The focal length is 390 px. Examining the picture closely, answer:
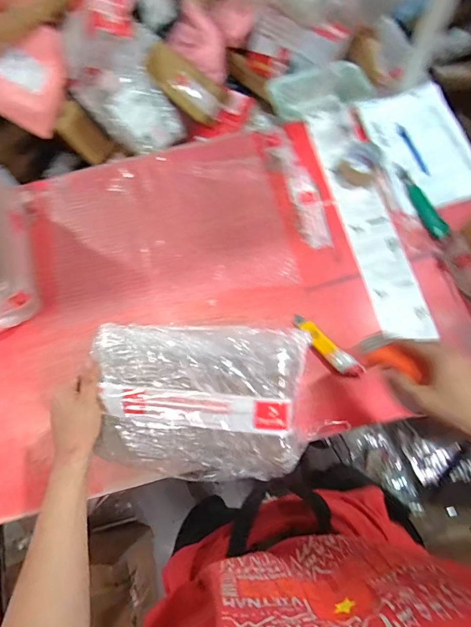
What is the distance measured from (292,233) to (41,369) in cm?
59.8

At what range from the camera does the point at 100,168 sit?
92.2 centimetres

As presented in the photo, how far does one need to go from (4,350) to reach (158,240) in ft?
1.286

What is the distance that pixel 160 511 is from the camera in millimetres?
1558

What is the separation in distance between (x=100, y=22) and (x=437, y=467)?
193.9 centimetres

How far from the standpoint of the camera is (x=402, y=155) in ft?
2.836

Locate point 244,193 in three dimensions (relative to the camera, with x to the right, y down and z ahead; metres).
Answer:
(0.020, -0.264, 0.852)

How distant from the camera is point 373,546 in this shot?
349 millimetres

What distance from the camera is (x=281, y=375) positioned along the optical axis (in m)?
0.511

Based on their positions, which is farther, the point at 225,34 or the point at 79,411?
the point at 225,34

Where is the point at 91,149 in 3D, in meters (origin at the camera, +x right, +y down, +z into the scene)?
(-0.544, -0.623, 1.488)

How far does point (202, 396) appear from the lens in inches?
20.81

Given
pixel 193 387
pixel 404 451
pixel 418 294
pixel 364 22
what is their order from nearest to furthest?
pixel 193 387
pixel 418 294
pixel 364 22
pixel 404 451

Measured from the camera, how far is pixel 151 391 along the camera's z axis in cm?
54.7

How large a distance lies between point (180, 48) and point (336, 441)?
1591 mm

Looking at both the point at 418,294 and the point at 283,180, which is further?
the point at 283,180

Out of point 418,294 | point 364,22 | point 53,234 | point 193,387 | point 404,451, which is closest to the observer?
point 193,387

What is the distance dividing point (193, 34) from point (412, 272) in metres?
1.118

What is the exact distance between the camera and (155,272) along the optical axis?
0.848 meters

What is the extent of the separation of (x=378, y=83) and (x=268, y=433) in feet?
4.570

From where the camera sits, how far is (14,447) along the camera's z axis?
762 millimetres

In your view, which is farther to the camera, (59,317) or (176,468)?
(59,317)

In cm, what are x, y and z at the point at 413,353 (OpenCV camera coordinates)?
(25.2, 5.7, 54.3)
